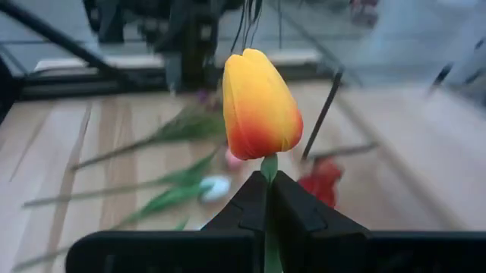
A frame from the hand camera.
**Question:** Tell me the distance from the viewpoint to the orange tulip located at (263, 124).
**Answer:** about 4 in

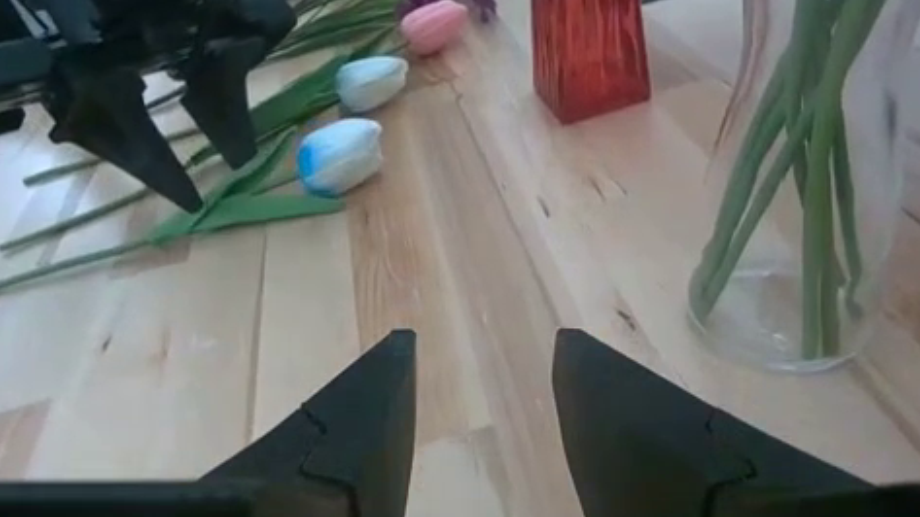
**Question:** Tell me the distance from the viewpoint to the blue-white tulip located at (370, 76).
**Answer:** about 15 in

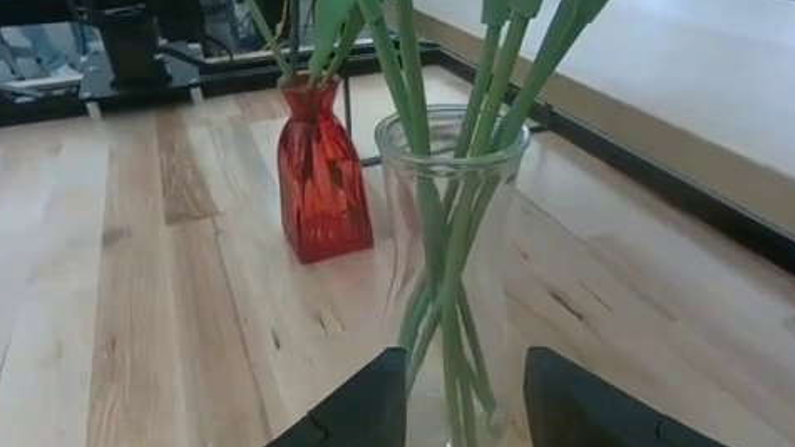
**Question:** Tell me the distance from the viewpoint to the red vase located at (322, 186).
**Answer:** about 13 in

